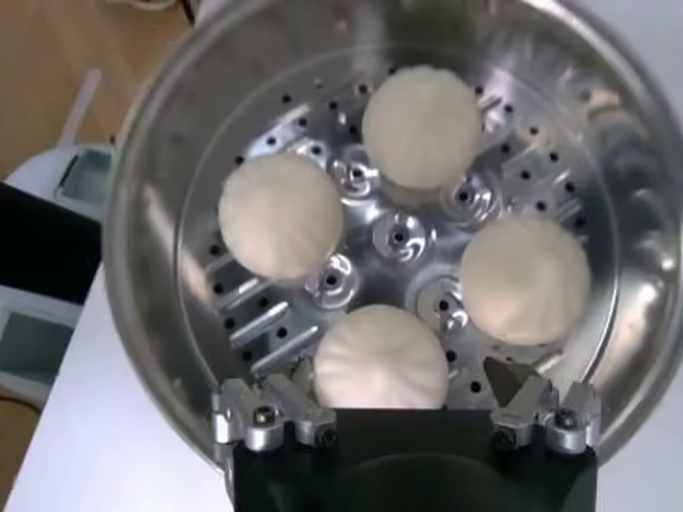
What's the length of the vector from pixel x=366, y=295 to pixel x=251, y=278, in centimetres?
7.5
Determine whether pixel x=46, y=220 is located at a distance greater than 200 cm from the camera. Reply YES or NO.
NO
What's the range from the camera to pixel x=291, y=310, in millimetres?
289
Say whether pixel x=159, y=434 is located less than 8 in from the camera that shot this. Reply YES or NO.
NO
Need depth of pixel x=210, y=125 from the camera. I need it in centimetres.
30.7
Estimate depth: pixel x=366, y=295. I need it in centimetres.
28.6
